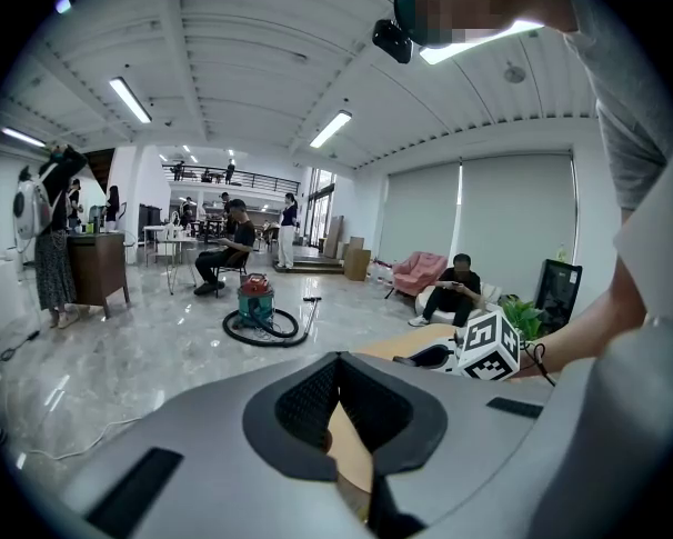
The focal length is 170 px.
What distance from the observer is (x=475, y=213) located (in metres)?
2.09

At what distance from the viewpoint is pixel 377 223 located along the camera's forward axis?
12.366 feet

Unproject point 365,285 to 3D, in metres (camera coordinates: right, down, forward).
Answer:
(0.620, 0.329, 3.490)

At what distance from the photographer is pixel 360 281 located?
3737 millimetres

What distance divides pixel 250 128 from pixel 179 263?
313.0 centimetres

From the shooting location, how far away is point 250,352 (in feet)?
3.45

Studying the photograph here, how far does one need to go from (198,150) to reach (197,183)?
112.5 centimetres

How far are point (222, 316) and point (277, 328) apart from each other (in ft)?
1.91

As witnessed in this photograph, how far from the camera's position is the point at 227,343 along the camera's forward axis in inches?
42.26

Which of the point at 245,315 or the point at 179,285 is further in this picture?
the point at 179,285

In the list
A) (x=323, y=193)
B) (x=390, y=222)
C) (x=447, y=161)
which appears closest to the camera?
(x=447, y=161)

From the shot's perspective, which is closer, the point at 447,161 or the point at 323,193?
the point at 447,161

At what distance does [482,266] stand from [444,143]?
206.8 cm

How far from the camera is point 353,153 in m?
3.42

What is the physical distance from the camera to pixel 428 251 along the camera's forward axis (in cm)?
285.1

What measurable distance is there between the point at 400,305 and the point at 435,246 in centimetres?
125.1

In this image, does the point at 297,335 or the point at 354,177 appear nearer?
the point at 297,335

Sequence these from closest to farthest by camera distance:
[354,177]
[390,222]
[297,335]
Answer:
[297,335], [390,222], [354,177]

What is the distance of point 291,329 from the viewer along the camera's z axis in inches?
57.54

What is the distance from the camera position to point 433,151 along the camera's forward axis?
231.3 centimetres

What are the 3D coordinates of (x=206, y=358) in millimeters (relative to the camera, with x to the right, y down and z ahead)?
(-876, 596, 875)

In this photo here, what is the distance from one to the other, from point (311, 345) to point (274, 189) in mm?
5525

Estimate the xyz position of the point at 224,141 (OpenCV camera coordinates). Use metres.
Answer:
(-2.377, -2.749, 2.681)
